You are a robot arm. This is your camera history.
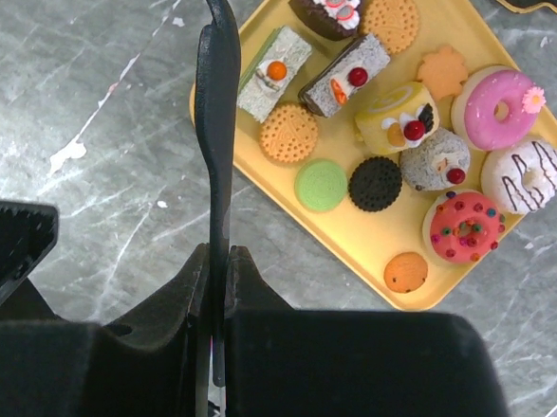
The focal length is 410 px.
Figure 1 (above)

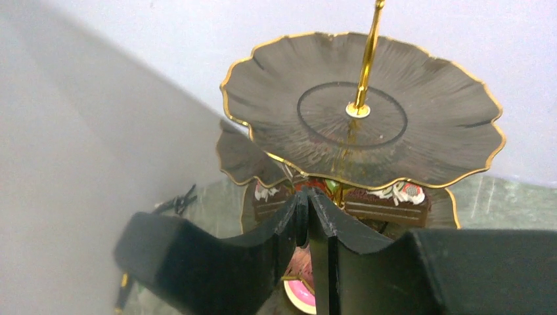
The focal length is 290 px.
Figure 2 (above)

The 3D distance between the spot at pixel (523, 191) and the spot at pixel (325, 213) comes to 48.6 cm.
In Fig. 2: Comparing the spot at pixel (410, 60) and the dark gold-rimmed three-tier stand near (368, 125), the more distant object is the spot at pixel (410, 60).
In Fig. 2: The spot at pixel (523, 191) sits 43.1 cm from the camera.
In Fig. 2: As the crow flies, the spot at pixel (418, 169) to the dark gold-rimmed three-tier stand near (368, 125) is 5.3 cm.
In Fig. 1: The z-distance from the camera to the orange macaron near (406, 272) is 40.5 cm.
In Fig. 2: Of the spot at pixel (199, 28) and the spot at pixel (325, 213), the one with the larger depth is the spot at pixel (199, 28).
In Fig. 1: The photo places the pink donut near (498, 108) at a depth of 36.1 cm.
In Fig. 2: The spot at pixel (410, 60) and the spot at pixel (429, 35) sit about 16.5 cm from each other.
